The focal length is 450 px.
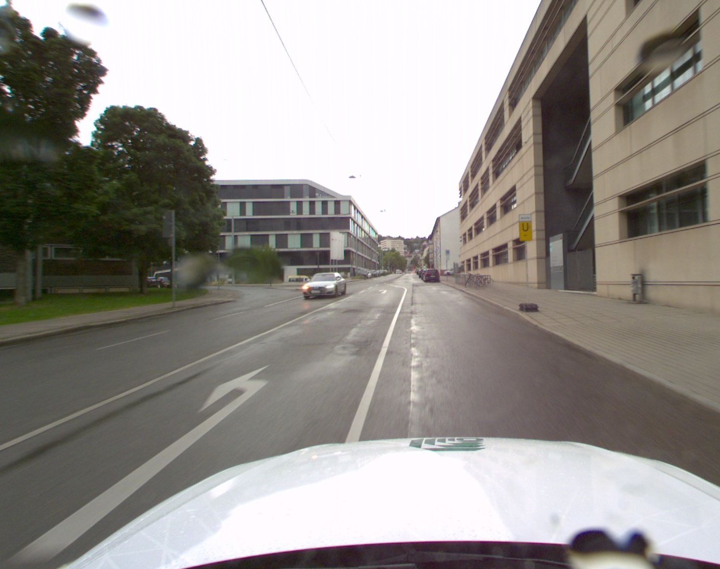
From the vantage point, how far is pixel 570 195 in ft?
96.8

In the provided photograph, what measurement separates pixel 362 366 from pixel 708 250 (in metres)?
10.2

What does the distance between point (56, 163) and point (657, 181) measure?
2548 centimetres

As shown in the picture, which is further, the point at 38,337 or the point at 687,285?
the point at 38,337

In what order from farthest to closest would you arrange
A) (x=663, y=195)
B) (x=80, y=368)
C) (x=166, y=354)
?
1. (x=663, y=195)
2. (x=166, y=354)
3. (x=80, y=368)

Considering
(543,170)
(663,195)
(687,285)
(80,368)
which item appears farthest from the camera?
(543,170)

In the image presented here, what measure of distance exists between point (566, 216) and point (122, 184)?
2839 centimetres

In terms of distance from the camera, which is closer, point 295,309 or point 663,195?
point 663,195

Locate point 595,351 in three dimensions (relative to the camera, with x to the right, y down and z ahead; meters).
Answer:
(4.20, 1.18, 7.46)

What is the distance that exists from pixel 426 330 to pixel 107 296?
89.4 ft

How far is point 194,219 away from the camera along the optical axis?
32882 mm

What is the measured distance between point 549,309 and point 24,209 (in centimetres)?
2261

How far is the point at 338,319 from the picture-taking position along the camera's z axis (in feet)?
47.5

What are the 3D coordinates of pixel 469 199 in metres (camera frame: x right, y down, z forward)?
(15.94, -11.91, 62.17)

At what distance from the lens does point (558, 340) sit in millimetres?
8780

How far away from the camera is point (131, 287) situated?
128ft

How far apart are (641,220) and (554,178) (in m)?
15.4

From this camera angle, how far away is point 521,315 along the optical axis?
13.0 m

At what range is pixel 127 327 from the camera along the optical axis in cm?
1621

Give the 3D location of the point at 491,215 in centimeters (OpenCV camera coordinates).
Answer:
(1426, -729, 4632)

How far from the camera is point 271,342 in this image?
10.5 meters

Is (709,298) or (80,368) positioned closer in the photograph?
(80,368)

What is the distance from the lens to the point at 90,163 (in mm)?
24672
